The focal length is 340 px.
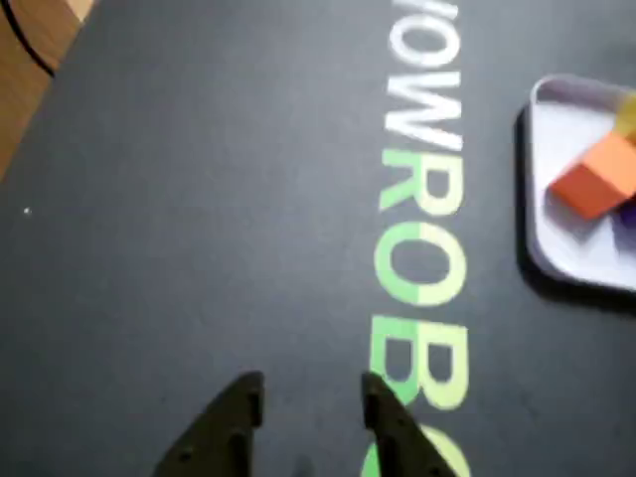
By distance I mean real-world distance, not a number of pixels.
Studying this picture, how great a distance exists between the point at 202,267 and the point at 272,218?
4.1 centimetres

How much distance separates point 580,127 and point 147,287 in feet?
0.820

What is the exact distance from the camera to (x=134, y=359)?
0.148m

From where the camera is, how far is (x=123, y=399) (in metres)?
0.143

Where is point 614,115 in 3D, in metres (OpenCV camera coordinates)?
(0.179, -0.076, 0.203)

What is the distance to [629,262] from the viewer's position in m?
0.169

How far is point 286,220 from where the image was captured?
16.9cm

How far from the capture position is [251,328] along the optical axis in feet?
0.504

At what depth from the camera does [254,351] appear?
0.151m

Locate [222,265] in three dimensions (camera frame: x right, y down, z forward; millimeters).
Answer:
(-44, 11, 161)

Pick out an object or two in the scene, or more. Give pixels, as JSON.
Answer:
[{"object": "orange cube", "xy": [595, 178]}]

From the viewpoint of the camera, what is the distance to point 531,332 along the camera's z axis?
0.530ft

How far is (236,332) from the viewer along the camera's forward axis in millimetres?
153

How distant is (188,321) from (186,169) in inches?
3.04

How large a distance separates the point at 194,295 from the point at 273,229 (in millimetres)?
48
